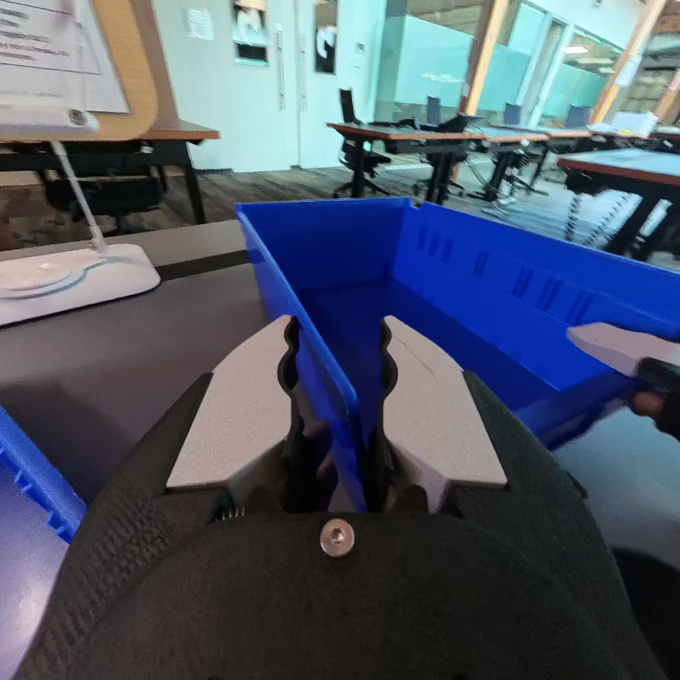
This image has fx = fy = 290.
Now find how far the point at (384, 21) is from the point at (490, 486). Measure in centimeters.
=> 628.4 centimeters
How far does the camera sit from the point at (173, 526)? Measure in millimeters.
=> 54 millimeters
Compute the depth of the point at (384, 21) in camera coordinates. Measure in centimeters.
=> 420.8 centimeters
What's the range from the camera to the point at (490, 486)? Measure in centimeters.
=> 6.1 centimeters
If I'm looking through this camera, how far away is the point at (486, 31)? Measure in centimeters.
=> 326.7 centimeters
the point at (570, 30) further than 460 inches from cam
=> no
